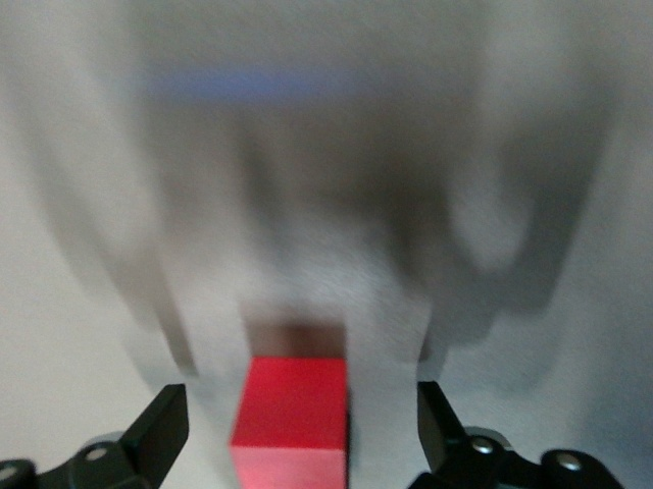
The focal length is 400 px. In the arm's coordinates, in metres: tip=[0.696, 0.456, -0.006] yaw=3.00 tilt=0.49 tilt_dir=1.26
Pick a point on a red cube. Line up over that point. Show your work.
Red cube: pixel (293, 419)
Where the gripper would land: (303, 389)
Gap right in the picture ≈ 0.001 m
Gap up in the picture ≈ 0.017 m (as if seen from straight overhead; perspective puts the point's pixel below the landing spot)
Picture right, in the arm's axes = (cos(yaw), sin(yaw)) = (cos(3.00), sin(3.00)) = (-0.990, 0.141)
Picture up, in the arm's axes = (-sin(yaw), cos(yaw)) = (-0.141, -0.990)
Move = gap right × picture right + gap up × picture up = 0.001 × (-0.990, 0.141) + 0.017 × (-0.141, -0.990) = (-0.003, -0.017) m
Target = tip + move = (0.696, 0.456) + (-0.003, -0.017) = (0.693, 0.439) m
Length of the move = √((-0.003)² + (-0.017)²) = 0.017 m
Already lined up (within 0.02 m)? 0.017 < 0.02, so yes
